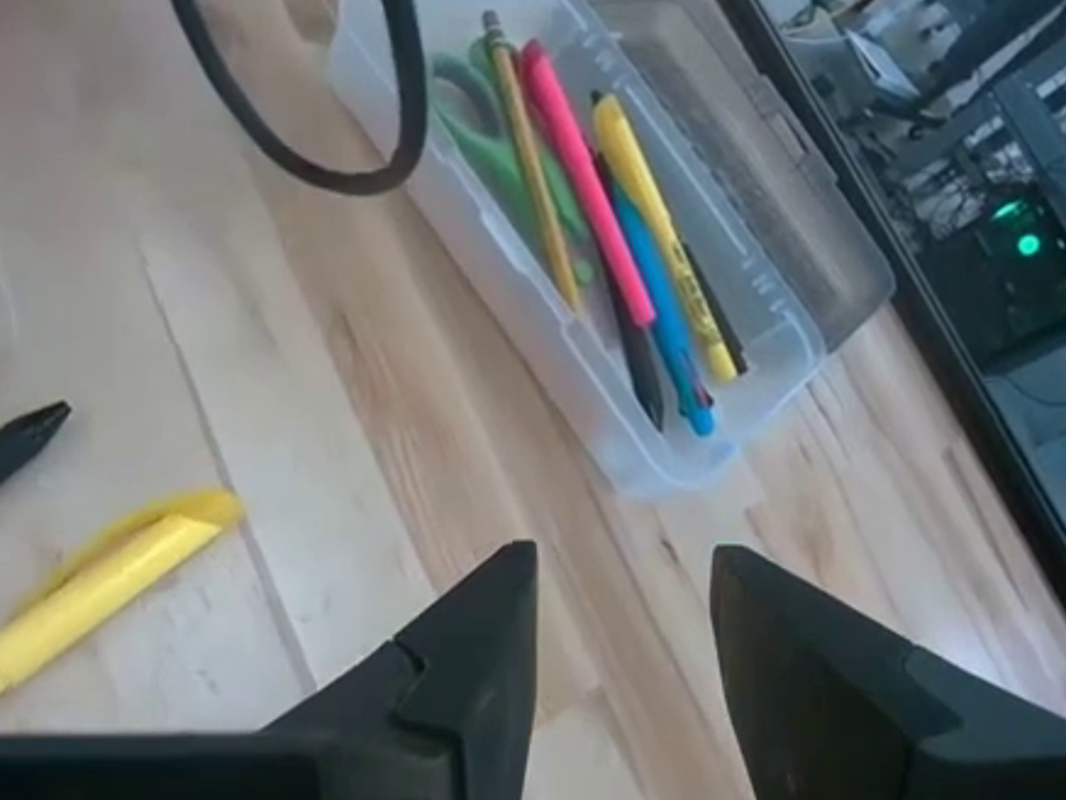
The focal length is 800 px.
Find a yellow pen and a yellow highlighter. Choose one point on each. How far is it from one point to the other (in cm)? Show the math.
Yellow pen: pixel (613, 130), depth: about 34.4 cm
Yellow highlighter: pixel (137, 552), depth: about 18.5 cm
Gap across the image: about 20.3 cm
Depth gap = 34.4 - 18.5 = 15.9 cm
Straight-line distance = sqrt(gap across the image^2 + depth gap^2) = sqrt(20.3^2 + 15.9^2) = 25.8 cm
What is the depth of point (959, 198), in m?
2.874
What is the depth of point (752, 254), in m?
0.355
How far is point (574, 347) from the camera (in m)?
0.269
